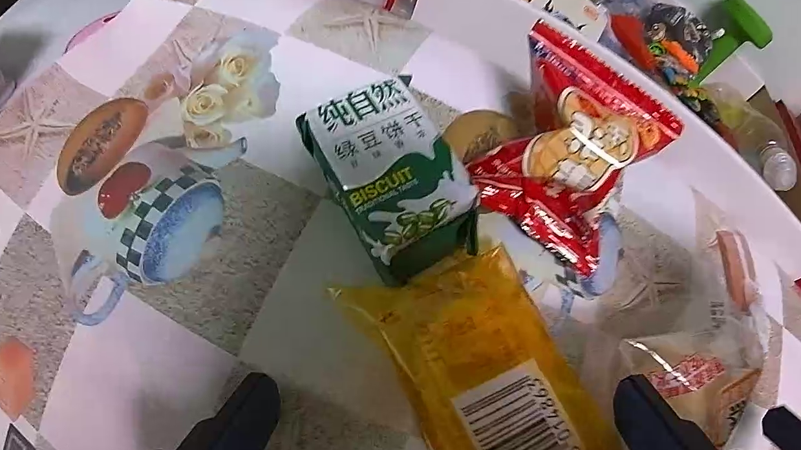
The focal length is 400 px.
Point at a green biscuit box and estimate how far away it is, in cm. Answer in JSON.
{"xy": [391, 182], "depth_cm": 12.7}
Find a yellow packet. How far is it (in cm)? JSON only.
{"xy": [498, 415], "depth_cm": 9.0}
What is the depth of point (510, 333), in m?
0.102
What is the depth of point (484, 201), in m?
0.158
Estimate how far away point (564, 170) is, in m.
0.128
